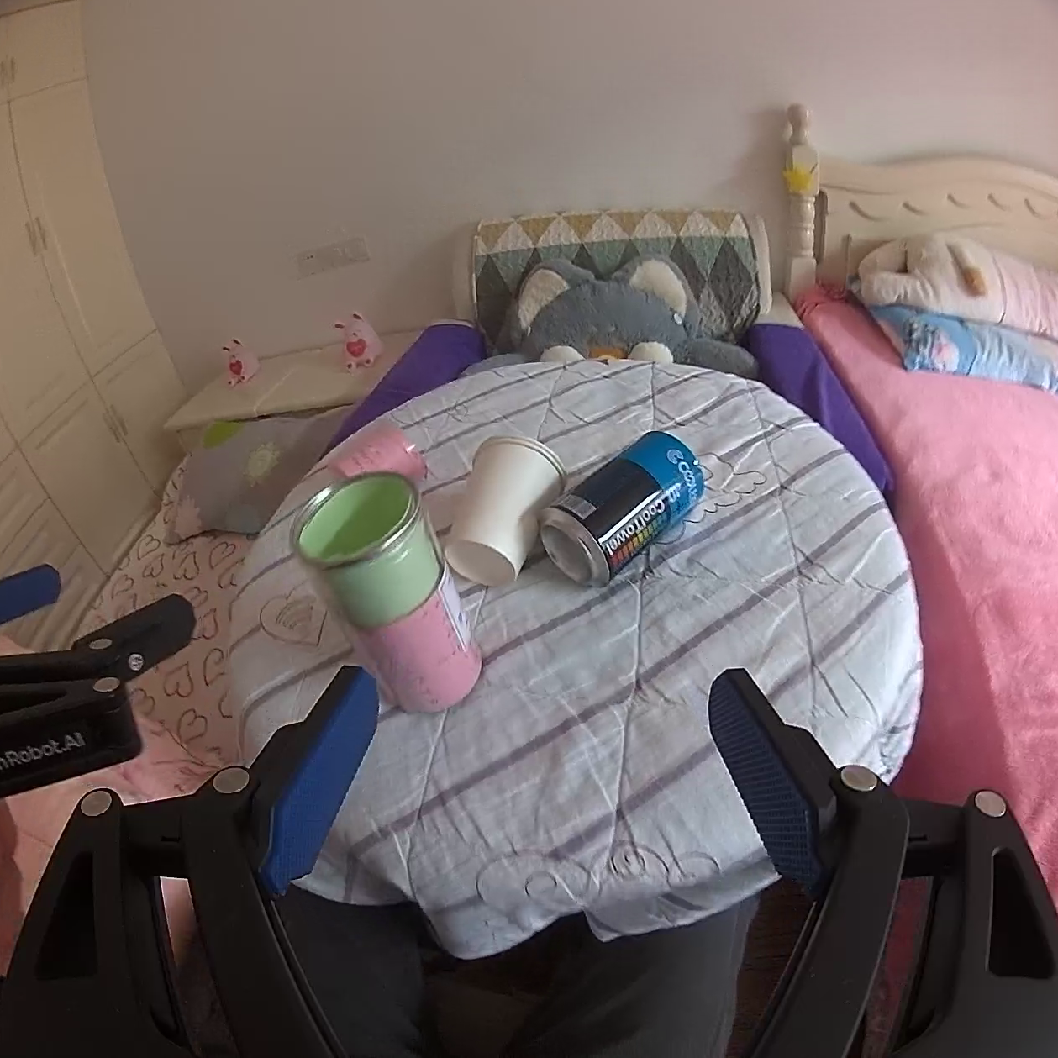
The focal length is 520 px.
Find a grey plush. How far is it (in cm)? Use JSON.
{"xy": [610, 319], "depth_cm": 96.7}
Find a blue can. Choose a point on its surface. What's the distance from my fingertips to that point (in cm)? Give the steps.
Where the fingertips would meet: at (544, 685), depth ≈ 12.9 cm
Blue can: at (627, 504), depth ≈ 32.3 cm
Ahead = object depth - fingertip depth = 32.3 - 12.9 = 19.4 cm
Right of the fingertips ≈ 5.3 cm
Down from the fingertips ≈ -6.0 cm
Total distance = sqrt(ahead^2 + right^2 + down^2) = sqrt(19.4^2 + 5.3^2 + (-6.0)^2) = 21.0 cm
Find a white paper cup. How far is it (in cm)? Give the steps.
Position in the image: (505, 508)
Edge pixels: (470, 581), (530, 440)
Apparent size = sqrt((530 - 470)^2 + (581 - 440)^2) = 153 px
True size ≈ 10.8 cm
Depth = focal length * true size / apparent size = 520 * 10.8 / 153 = 36.7 cm
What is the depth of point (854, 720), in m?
0.246
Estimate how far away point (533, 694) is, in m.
0.293
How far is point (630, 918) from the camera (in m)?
0.296
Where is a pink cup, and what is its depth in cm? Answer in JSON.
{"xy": [376, 455], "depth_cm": 41.4}
